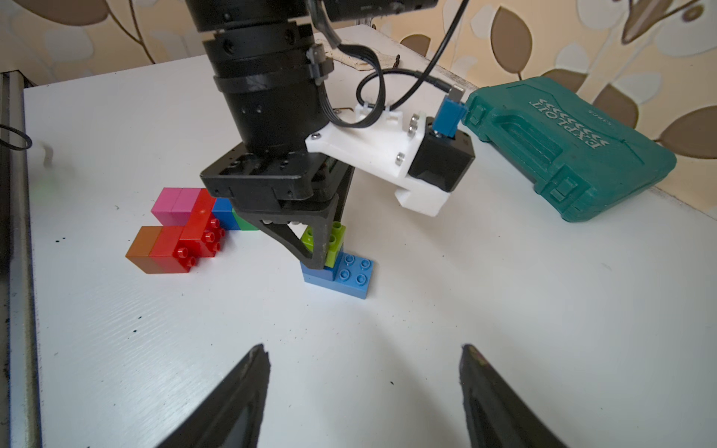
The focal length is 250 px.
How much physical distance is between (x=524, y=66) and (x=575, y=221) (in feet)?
1.067

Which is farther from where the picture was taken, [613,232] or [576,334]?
[613,232]

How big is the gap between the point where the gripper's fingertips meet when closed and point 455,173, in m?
0.102

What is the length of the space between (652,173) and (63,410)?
0.636m

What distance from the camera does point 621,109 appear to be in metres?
0.410

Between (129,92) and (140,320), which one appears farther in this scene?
(129,92)

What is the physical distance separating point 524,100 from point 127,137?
60.1 centimetres

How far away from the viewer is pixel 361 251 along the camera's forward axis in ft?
0.913

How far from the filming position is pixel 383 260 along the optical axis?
275mm

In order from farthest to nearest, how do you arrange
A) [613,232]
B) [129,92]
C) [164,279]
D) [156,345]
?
[129,92]
[613,232]
[164,279]
[156,345]

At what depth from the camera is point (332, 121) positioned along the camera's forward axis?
5.80 inches

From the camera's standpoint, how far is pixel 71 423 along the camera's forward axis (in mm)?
178

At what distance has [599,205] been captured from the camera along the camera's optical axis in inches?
11.87

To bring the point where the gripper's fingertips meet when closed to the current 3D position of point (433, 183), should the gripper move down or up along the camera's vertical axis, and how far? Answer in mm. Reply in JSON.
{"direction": "up", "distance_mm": 71}

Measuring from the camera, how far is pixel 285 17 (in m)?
0.124

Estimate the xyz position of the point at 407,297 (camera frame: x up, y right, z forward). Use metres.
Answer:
(-0.072, 0.046, 0.252)

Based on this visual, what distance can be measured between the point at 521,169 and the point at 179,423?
48.3 cm

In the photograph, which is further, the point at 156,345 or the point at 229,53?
the point at 156,345

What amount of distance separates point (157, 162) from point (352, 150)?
329mm

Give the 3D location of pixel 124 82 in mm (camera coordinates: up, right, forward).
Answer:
(226, -420, 442)

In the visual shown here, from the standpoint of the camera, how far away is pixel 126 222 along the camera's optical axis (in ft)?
0.906

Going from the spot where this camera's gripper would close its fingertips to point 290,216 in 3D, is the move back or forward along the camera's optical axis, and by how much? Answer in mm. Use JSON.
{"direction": "forward", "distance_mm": 63}

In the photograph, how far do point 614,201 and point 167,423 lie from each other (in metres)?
0.489

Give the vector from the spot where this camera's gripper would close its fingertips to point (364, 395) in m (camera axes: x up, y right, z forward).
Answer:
(-0.081, 0.001, 0.106)

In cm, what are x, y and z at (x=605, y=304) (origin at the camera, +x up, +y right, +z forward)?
(-8.4, 25.9, 26.7)

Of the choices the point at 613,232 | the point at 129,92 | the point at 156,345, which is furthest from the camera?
the point at 129,92

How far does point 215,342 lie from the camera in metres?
0.215
